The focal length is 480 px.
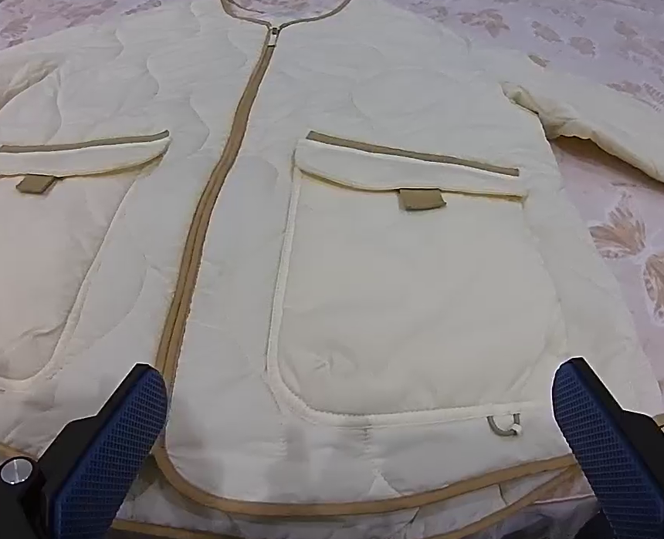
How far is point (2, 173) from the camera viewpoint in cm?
30.3

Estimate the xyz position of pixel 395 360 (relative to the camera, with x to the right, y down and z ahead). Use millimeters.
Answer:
(30, 44, 227)

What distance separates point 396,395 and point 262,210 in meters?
0.144

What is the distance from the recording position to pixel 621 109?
44.4 centimetres

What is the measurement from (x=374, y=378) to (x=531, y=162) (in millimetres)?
225

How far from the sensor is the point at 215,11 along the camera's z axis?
51.9cm

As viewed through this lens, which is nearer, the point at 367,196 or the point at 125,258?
the point at 125,258

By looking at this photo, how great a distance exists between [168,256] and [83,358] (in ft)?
0.257

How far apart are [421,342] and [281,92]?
0.268m

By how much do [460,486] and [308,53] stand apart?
415 mm

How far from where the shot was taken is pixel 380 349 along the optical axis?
0.754 feet

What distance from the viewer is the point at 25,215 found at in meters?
0.274

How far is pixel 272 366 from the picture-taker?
226 millimetres

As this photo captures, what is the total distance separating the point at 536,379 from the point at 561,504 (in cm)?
7.4

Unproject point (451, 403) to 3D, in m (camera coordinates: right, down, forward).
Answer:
(0.055, 0.064, 0.214)

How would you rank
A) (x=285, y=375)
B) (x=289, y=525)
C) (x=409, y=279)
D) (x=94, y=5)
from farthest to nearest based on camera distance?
(x=94, y=5), (x=409, y=279), (x=285, y=375), (x=289, y=525)

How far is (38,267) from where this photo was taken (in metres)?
0.249

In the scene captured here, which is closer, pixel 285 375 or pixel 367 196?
pixel 285 375

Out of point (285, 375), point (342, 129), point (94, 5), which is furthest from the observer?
point (94, 5)

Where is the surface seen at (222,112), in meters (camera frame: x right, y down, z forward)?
(-0.092, -0.129, 0.378)

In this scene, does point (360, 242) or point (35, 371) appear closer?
point (35, 371)

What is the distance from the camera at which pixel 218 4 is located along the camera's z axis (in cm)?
52.7

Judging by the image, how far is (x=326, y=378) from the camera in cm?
22.0
